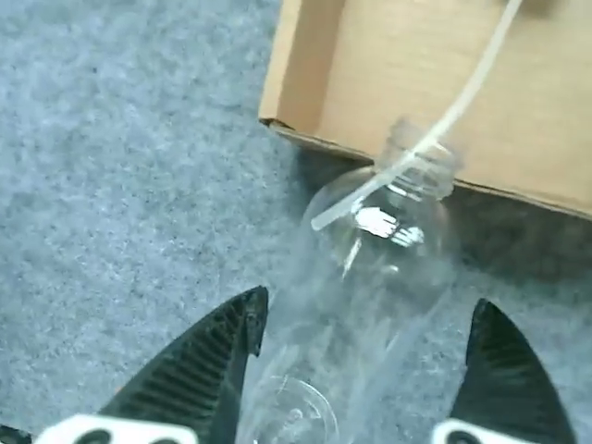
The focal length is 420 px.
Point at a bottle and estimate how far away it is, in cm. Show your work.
Pixel: (366, 277)
Edges: (288, 270), (424, 321)
Size in the image = sqrt((424 - 288)**2 + (321 - 270)**2) = 145 px
Actual size ~ 5.2 cm
Depth = focal length * actual size / size in the image = 420 * 5.2 / 145 = 15.1 cm
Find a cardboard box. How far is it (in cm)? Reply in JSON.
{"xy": [356, 65], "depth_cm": 14.6}
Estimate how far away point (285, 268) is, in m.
0.16
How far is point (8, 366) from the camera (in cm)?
19.1
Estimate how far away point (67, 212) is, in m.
0.18
